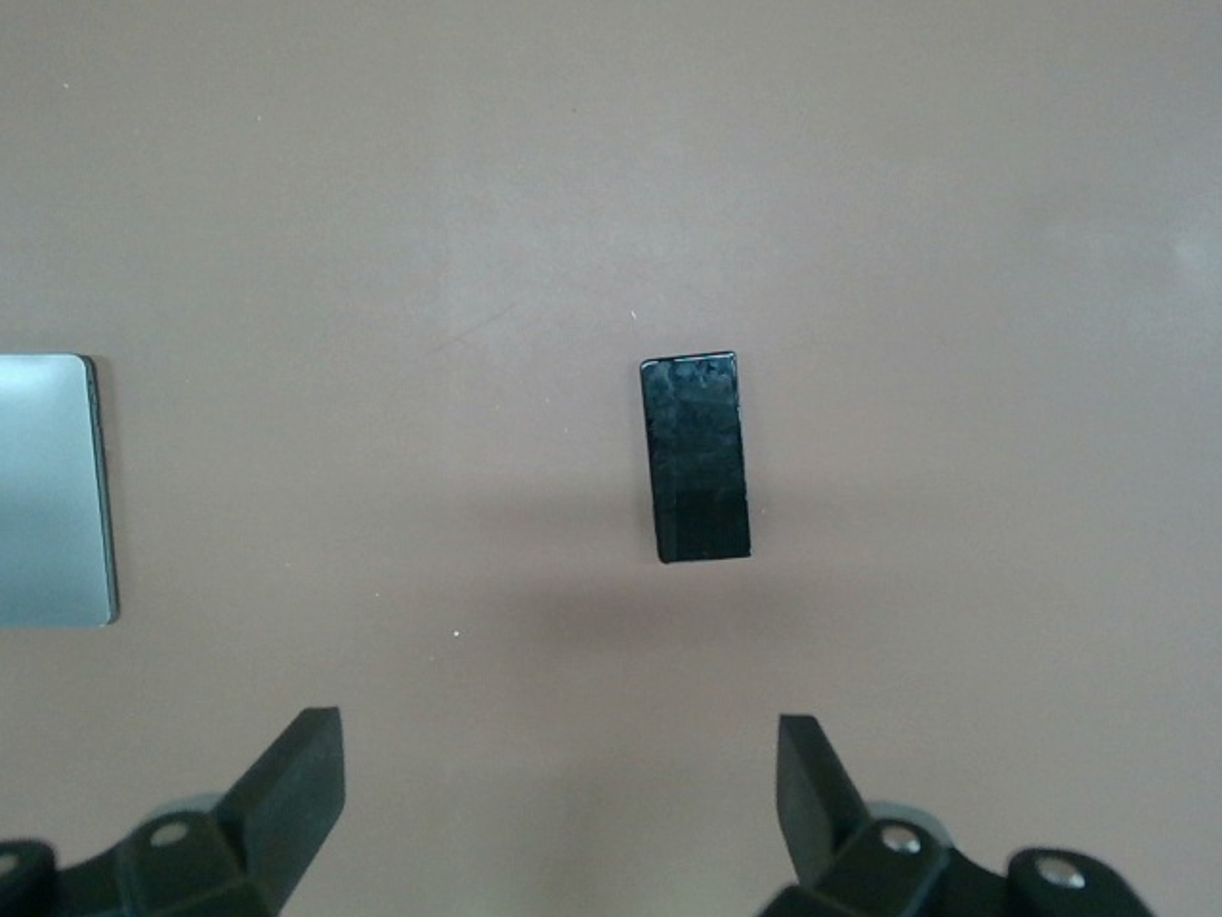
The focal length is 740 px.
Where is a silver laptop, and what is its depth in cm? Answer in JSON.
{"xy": [58, 562], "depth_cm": 57.2}
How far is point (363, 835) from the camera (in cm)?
60.3
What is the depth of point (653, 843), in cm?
60.3
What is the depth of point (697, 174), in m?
0.536
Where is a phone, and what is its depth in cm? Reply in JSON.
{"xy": [694, 430], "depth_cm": 55.4}
